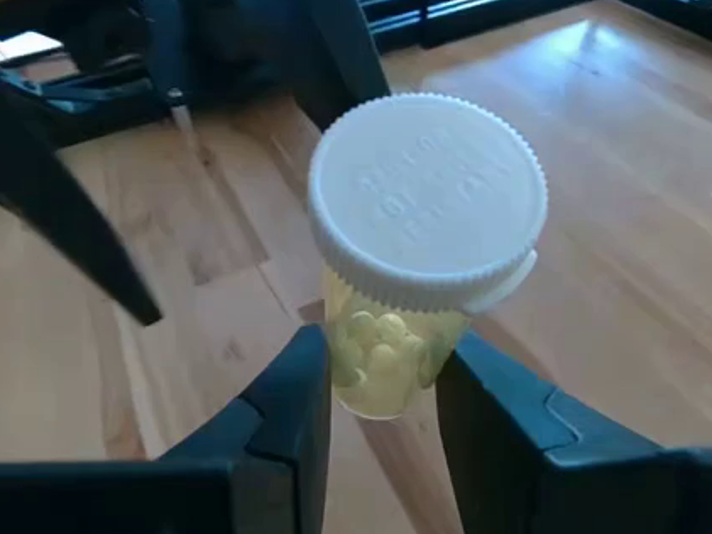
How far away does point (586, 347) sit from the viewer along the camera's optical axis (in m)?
0.260

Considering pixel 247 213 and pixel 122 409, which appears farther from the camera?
pixel 247 213

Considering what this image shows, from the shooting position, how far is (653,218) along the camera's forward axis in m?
0.315

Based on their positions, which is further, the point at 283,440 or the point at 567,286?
the point at 567,286

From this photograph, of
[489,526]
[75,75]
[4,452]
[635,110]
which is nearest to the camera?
[489,526]

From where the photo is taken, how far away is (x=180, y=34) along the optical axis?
43.1cm

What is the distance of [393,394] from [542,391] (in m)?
0.032

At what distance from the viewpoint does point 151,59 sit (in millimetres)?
415

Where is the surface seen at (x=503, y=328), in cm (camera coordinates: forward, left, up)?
(26.9, -7.1, -3.0)

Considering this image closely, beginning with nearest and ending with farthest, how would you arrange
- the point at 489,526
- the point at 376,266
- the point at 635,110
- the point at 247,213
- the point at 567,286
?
the point at 376,266, the point at 489,526, the point at 567,286, the point at 247,213, the point at 635,110

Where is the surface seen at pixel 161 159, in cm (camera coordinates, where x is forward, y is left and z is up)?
(37.4, 13.6, 7.5)

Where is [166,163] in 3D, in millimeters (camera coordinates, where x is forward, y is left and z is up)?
(371, 131, 72)

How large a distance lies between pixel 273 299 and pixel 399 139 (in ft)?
0.765

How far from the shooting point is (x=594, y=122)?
1.251 feet

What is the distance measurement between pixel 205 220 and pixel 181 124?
0.109 m

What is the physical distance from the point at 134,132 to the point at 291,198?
5.90 inches

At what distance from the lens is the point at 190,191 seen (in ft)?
1.144

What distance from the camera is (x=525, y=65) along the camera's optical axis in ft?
1.435

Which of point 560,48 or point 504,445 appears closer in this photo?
point 504,445

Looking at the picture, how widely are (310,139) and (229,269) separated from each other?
128 mm

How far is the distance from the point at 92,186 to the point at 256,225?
0.125m

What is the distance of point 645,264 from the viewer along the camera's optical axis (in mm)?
293

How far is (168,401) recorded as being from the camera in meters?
0.248
